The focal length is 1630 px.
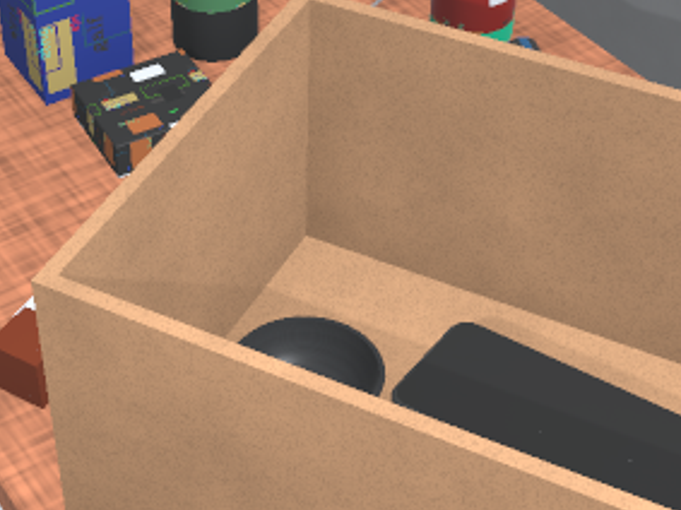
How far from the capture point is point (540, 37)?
1.16 meters

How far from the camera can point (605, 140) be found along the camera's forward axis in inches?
33.68

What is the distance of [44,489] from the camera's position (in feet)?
2.78

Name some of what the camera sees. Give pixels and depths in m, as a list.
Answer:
- phone (569,419): 0.825 m
- box (135,107): 1.051 m

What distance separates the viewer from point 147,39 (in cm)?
115.2

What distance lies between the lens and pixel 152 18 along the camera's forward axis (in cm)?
117.1

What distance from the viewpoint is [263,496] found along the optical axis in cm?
73.7
